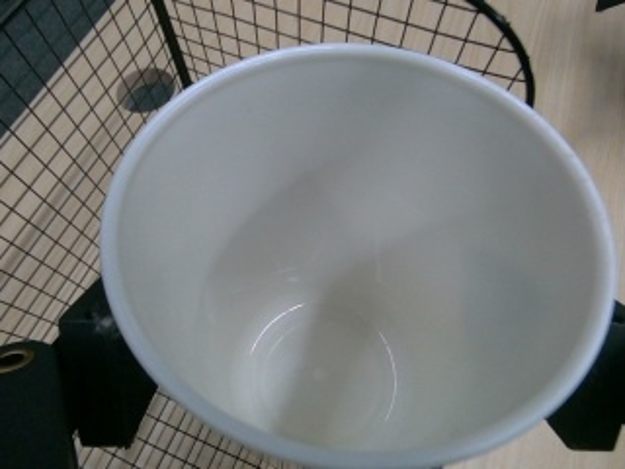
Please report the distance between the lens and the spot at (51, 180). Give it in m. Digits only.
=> 0.311
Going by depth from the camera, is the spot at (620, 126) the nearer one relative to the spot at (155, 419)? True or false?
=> False
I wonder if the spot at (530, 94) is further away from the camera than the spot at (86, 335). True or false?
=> True
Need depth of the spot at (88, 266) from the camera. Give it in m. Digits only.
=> 0.280
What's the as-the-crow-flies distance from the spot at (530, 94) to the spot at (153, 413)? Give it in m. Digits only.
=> 0.257
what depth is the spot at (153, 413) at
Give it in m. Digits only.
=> 0.244
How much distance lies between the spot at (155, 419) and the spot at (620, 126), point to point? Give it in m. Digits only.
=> 0.393
